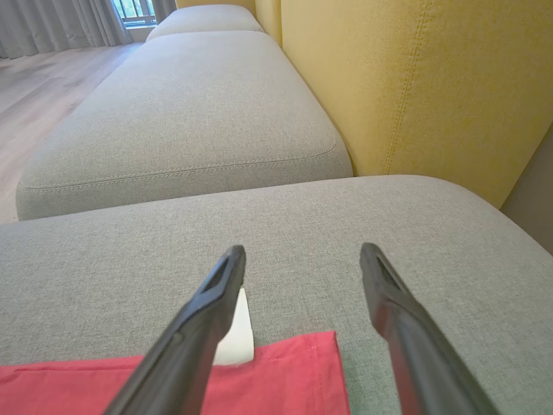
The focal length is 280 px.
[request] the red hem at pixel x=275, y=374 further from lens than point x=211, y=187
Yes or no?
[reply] No.
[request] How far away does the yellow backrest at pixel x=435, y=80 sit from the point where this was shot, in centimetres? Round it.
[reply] 37 cm.
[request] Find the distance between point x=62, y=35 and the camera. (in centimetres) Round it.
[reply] 294 cm.
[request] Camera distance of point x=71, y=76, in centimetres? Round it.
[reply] 221 cm.
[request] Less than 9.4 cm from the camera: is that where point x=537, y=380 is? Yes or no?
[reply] No.
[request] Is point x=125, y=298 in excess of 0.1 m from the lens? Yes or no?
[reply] Yes.
